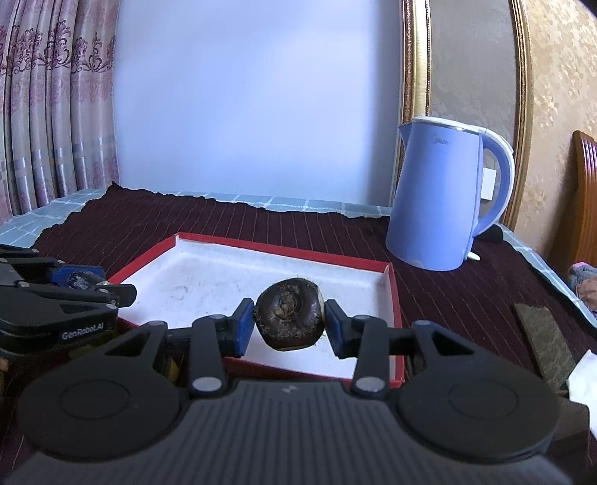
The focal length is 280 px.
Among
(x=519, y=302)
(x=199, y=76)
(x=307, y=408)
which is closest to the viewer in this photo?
(x=307, y=408)

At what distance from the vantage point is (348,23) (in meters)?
0.67

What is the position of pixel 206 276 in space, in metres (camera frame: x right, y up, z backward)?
(-0.112, -0.052, -0.360)

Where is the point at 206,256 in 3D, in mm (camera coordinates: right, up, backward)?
(-125, -27, -400)

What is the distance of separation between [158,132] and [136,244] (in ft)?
2.54

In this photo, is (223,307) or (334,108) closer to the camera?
(223,307)

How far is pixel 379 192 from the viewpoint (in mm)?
859

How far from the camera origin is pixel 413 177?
392 millimetres

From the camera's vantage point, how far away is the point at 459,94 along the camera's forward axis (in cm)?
58.0

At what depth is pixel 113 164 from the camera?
1109 millimetres

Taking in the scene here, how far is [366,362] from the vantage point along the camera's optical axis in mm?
66

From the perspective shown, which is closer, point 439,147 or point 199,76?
point 439,147

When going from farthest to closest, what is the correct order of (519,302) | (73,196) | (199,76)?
1. (199,76)
2. (73,196)
3. (519,302)

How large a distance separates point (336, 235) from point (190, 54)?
0.90 meters

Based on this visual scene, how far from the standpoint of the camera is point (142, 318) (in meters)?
0.28

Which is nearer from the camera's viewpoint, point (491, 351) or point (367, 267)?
point (491, 351)

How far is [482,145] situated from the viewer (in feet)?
1.09

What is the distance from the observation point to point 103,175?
43.89 inches

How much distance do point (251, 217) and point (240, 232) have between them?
7.0 cm

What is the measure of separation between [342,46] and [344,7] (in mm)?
151

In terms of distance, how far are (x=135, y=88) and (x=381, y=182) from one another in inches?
42.58

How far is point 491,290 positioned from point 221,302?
38.9 centimetres

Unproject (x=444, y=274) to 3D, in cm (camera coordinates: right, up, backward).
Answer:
(24.1, -5.7, -38.2)
